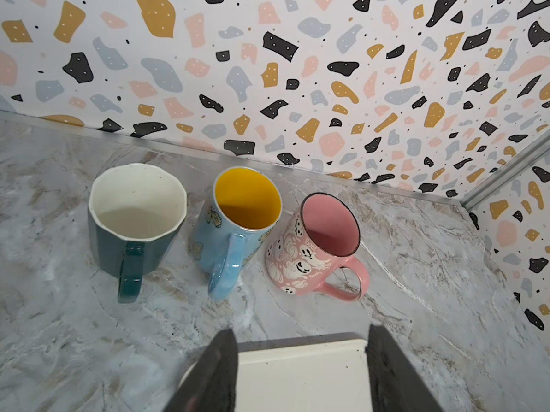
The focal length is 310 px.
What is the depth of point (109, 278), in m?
0.345
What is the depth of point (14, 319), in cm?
28.9
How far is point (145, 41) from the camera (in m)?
0.395
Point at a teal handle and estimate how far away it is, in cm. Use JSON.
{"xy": [132, 261], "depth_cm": 27.3}
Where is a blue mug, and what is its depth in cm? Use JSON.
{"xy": [237, 228], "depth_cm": 32.5}
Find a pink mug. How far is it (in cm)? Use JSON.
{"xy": [316, 247], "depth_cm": 36.0}
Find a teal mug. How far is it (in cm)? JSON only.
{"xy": [138, 197], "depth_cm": 33.7}
